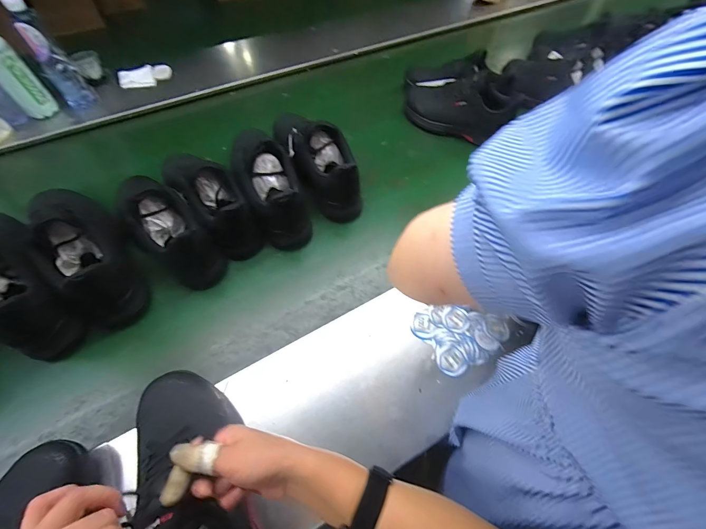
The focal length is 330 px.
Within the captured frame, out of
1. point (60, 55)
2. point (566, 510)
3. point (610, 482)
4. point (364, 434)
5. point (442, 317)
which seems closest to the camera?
point (610, 482)

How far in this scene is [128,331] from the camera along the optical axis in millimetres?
576

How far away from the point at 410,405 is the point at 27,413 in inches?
24.33

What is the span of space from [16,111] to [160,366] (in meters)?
0.747

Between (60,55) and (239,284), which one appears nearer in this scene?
(239,284)

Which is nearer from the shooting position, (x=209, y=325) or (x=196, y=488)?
(x=196, y=488)

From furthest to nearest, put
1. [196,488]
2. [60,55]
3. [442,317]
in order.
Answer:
[60,55] → [442,317] → [196,488]

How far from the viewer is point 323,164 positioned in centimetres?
68.5

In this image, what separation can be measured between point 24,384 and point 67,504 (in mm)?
400

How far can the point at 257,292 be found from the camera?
2.045ft

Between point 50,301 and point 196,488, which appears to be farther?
point 50,301

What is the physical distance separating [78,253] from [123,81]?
1.890 ft

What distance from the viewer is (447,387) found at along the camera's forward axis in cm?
51.1

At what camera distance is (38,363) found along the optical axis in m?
0.525

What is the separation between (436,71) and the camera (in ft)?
2.891

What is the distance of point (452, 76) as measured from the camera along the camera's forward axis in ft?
2.720

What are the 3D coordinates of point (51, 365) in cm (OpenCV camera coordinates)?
(-48.7, 16.3, 53.1)

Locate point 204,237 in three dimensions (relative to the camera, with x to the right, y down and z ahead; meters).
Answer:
(-0.256, -0.046, 0.568)

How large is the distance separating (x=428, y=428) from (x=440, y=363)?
9.8 centimetres

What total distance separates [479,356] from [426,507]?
0.289 meters

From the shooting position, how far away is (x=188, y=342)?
1.916 ft

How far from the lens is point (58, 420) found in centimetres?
49.5

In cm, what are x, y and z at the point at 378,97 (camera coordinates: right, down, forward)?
(8.3, -54.4, 106.5)
